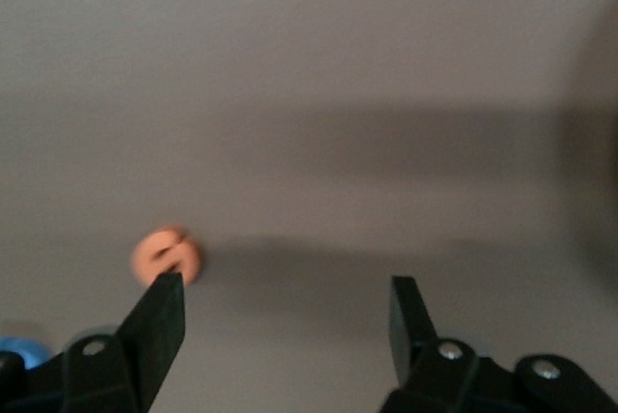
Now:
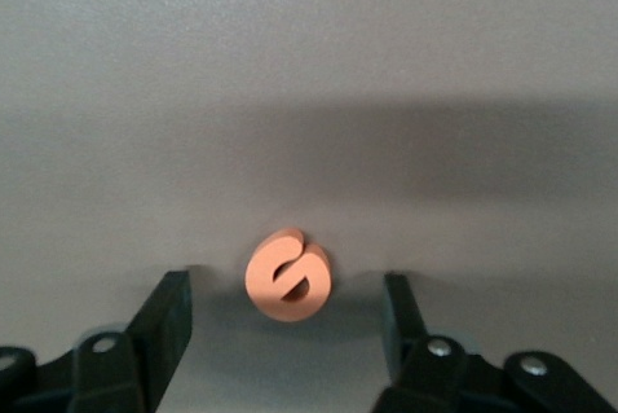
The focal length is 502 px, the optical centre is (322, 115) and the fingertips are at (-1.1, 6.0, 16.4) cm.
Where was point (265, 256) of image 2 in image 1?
[147, 244]
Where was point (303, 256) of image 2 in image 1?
[178, 245]
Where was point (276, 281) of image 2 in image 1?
[156, 262]
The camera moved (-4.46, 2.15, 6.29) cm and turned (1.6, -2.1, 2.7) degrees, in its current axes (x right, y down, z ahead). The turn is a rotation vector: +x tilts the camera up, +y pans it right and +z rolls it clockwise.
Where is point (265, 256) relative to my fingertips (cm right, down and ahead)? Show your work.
Match in image 1: (147, 244)
Lens distortion: small
Without the rotation = (147, 244) rotated by (-1.6, 2.1, -2.7) degrees = (173, 265)
Shift in x = 173 - 265 = -92 px
Pixels from centre = 173 - 322 = -149 px
Depth = (focal length * move right - pixels from centre * move ahead) / shift = (502 * (-4.46) - (-149) * 6.29) / (-92) = (-2238.92 - (-937.21)) / (-92) = -1301.71 / (-92) = 14.1 cm
Right of the camera = (x - centre x) * depth / focal length = (265 - 322) * 14.1 / 502 = -1.6 cm
Down from the camera = (y - centre y) * depth / focal length = (256 - 115) * 14.1 / 502 = 4.0 cm
From the fingertips = (right, down, depth) - fingertips = (-1.6, 4.0, 14.1) - (-1.1, 6.0, 16.4) = (-0.5, -2.0, -2.3) cm
Would closing now pinch that exact spot? no
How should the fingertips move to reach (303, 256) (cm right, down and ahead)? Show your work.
Match in image 1: (178, 245)
Lens distortion: small
Without the rotation = (178, 245) rotated by (-1.6, 2.1, -2.7) degrees = (203, 265)
Shift in x = 203 - 303 = -100 px
Pixels from centre = 203 - 322 = -119 px
Depth = (focal length * move right - pixels from centre * move ahead) / shift = (502 * (-4.46) - (-119) * 6.29) / (-100) = (-2238.92 - (-748.51)) / (-100) = -1490.41 / (-100) = 14.9 cm
Right of the camera = (x - centre x) * depth / focal length = (303 - 322) * 14.9 / 502 = -0.6 cm
Down from the camera = (y - centre y) * depth / focal length = (256 - 115) * 14.9 / 502 = 4.2 cm
From the fingertips = (right, down, depth) - fingertips = (-0.6, 4.2, 14.9) - (-1.1, 6.0, 16.4) = (0.5, -1.8, -1.5) cm
Would closing now pinch that exact spot? no
